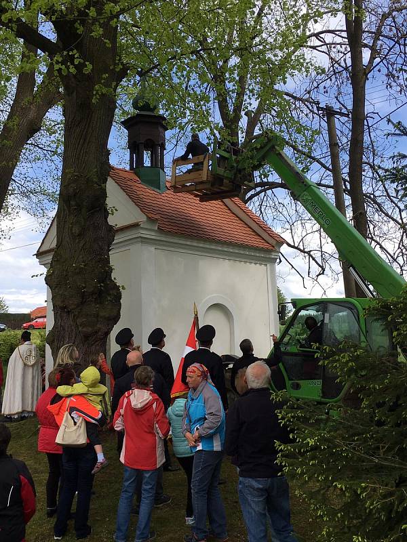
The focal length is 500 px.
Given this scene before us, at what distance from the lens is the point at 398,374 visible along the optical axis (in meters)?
2.94

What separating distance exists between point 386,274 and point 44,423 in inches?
205

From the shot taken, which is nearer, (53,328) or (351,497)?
(351,497)

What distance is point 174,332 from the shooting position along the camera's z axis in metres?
12.4

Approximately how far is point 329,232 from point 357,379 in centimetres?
512

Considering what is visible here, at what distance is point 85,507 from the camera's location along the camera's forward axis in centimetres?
500

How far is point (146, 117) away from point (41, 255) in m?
5.35

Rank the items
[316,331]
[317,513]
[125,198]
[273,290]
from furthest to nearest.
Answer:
[273,290]
[125,198]
[316,331]
[317,513]

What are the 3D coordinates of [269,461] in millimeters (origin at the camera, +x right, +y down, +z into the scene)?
(520, 1495, 3928)

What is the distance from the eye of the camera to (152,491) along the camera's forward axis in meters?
4.77

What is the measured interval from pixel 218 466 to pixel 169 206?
376 inches

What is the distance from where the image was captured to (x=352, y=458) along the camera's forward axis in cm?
287

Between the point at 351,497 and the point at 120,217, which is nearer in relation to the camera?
the point at 351,497

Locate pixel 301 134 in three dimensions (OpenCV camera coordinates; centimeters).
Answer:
(227, -317, 1158)

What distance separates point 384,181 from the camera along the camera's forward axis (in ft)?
48.1

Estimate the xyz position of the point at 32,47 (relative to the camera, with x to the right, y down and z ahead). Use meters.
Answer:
(-4.40, -5.76, 12.89)

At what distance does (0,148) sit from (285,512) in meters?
11.2

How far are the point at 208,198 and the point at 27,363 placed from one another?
555cm

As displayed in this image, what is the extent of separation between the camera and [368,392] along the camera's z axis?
131 inches

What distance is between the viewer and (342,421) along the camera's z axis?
3285 mm

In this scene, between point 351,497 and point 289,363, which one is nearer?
point 351,497

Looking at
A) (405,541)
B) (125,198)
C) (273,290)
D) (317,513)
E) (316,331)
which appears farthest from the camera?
(273,290)

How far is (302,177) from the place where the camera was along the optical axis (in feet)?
28.5
